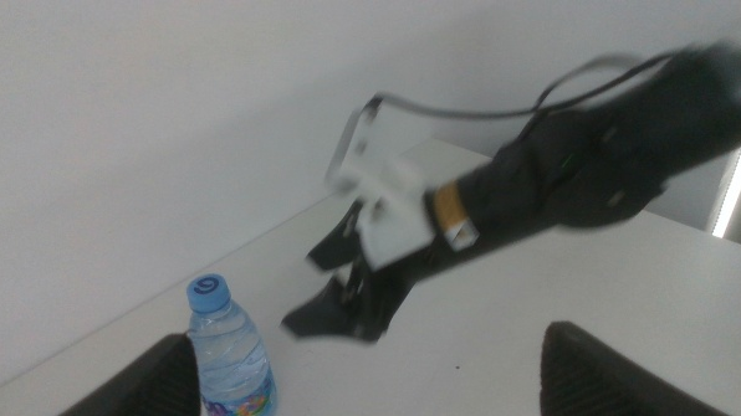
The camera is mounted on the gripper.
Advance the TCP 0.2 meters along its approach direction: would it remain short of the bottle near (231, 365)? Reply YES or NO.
YES

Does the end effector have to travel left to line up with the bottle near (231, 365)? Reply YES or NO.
YES

